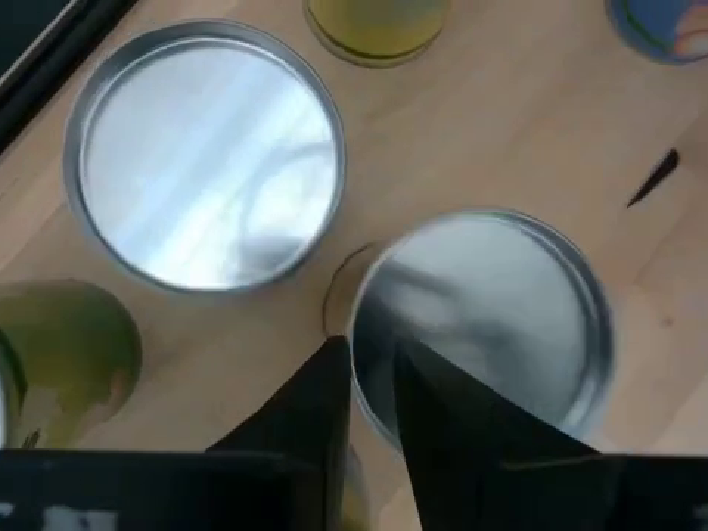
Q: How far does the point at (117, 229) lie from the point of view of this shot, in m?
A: 0.111
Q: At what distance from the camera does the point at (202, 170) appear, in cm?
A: 11.2
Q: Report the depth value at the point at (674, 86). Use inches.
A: 9.2
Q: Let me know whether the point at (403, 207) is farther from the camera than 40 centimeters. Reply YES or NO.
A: NO
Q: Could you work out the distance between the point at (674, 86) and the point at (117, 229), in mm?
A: 253
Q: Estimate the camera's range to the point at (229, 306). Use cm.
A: 20.7
